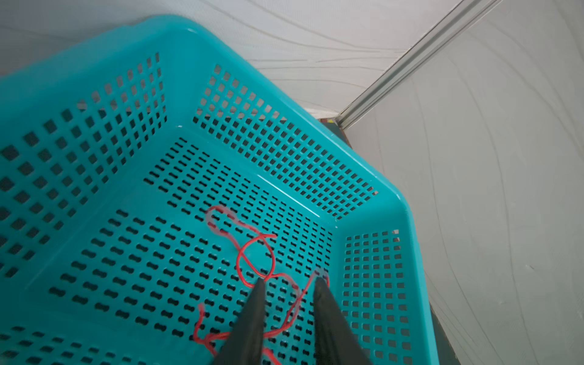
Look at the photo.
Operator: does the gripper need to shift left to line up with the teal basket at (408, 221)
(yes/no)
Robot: No.
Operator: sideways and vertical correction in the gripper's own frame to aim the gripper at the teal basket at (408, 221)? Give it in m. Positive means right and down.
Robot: (0.157, 0.083)
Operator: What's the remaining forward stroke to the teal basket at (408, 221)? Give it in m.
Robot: 0.152
